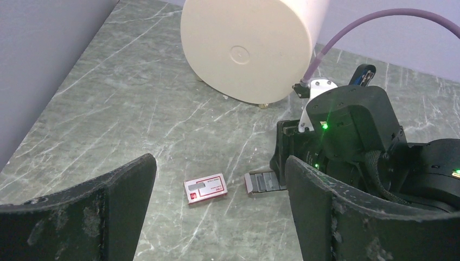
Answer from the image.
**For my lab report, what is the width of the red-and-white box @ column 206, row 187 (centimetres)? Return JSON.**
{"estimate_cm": 3.7}

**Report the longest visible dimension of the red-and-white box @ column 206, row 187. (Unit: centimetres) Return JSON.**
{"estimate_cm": 6.7}

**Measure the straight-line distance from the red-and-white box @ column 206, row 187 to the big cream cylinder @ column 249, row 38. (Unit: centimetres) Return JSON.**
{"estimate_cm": 25.3}

